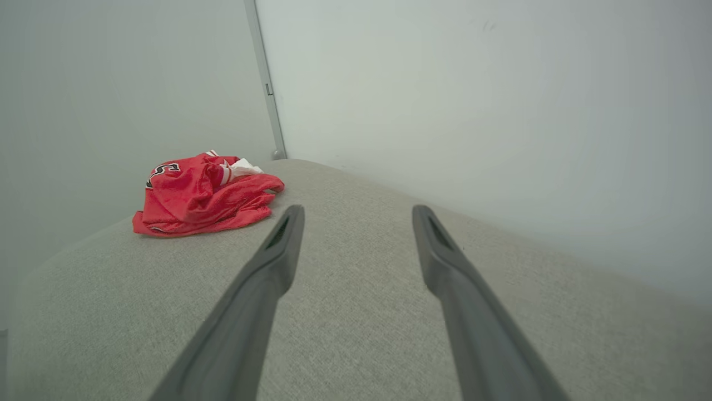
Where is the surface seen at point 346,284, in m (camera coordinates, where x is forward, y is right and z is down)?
(0.287, -0.009, 0.092)

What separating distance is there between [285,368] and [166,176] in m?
0.324

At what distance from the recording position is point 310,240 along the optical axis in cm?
35.1

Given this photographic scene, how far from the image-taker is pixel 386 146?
25.95 inches

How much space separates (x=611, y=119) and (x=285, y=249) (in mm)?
491

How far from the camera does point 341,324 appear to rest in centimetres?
24.7

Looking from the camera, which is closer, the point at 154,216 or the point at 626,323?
the point at 626,323

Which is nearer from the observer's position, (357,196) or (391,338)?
(391,338)

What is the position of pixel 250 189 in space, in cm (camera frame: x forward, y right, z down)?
(40.7, -15.6, -1.1)

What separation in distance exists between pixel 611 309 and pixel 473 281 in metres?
0.299

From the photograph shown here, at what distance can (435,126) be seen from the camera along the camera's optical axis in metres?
0.551

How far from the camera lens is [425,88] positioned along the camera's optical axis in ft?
1.760

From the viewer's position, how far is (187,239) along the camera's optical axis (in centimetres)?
37.0

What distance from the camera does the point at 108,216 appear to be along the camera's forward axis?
674 millimetres

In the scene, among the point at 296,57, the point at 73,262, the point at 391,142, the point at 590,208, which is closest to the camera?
the point at 73,262

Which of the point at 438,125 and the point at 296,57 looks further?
the point at 296,57

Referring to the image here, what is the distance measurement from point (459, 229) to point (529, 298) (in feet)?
0.425

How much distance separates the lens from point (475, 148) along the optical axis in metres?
0.511

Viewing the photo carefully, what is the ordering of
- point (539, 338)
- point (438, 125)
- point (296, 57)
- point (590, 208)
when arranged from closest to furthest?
point (539, 338), point (590, 208), point (438, 125), point (296, 57)

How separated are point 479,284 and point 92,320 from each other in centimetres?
38.4

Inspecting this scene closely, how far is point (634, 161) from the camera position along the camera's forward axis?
0.362 meters

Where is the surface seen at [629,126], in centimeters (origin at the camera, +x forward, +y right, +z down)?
(35.4, 37.8, -9.7)

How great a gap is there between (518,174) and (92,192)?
0.944 m
